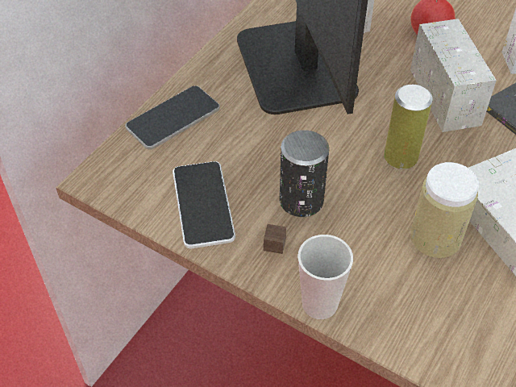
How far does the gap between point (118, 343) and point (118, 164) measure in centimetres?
76.3

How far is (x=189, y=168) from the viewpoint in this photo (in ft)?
3.796

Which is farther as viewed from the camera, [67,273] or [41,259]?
[67,273]

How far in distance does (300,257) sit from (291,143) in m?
0.181

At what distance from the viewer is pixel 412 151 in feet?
3.712

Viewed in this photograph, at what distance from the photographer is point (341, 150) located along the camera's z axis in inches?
46.88

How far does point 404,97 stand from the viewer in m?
1.073

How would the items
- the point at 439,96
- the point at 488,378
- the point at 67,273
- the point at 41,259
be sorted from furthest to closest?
the point at 67,273 > the point at 41,259 > the point at 439,96 > the point at 488,378

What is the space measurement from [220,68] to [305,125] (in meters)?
0.199

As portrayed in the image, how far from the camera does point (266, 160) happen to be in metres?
1.177

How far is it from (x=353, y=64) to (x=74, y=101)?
513 mm

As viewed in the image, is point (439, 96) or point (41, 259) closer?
point (439, 96)

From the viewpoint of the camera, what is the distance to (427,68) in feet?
4.037

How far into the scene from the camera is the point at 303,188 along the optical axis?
1.050m

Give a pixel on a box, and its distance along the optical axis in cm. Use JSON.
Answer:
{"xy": [452, 74], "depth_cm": 115.5}

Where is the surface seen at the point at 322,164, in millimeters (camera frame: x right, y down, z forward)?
(88, -40, 1026)

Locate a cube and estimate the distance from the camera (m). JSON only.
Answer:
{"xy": [274, 239], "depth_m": 1.048}

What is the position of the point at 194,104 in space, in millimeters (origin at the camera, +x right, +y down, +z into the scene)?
(-104, -147, 1245)

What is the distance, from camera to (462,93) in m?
1.153
